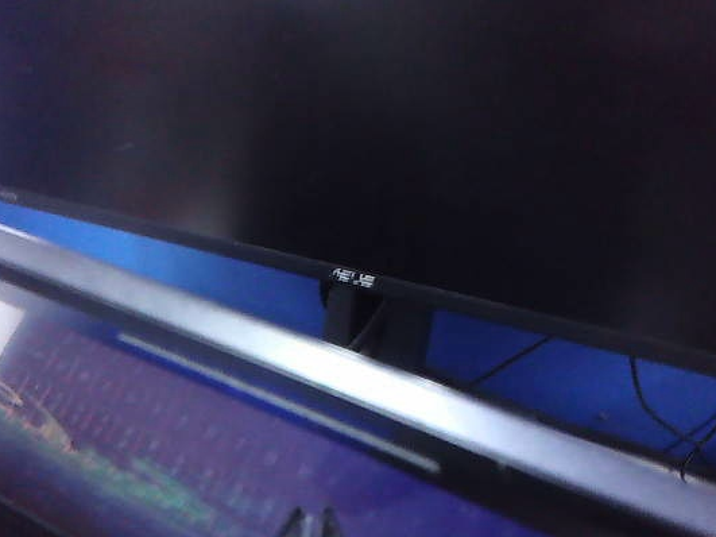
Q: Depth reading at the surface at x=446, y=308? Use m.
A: 0.35 metres
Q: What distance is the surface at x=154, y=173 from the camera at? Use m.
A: 0.40 metres
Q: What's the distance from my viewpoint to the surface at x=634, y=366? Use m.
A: 0.46 metres
